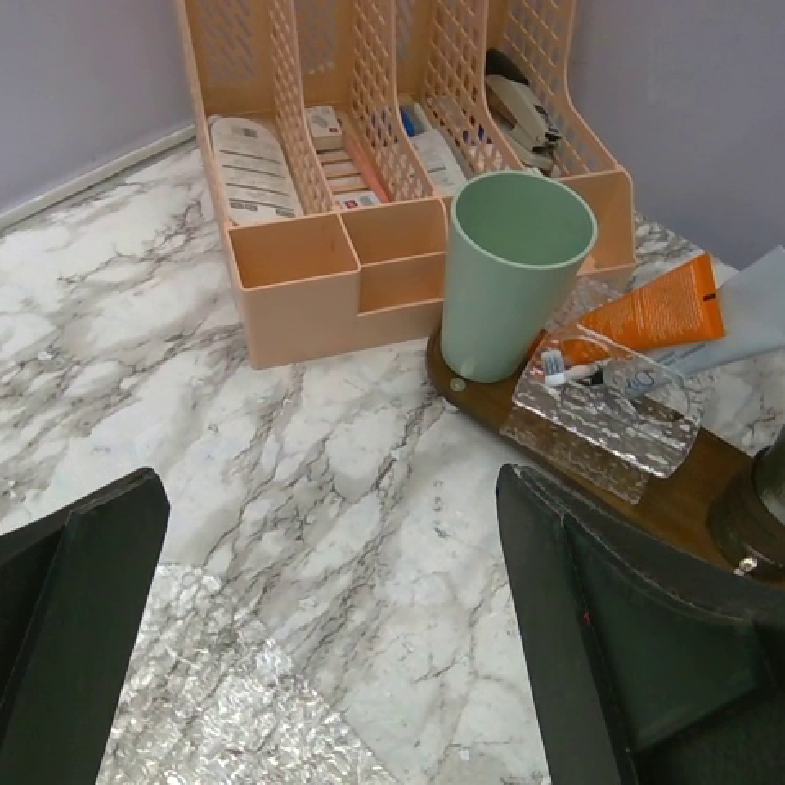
Question: If horizontal pixel positions are counted from the image's right edge, is the orange tube seen at (669, 311)'s value smaller or larger than the gripper's?
Answer: Smaller

Question: Scanning the gripper left-to-right across the camera view, does it line up with the orange tube seen at (669, 311) before or after crossing where it is now?
Answer: After

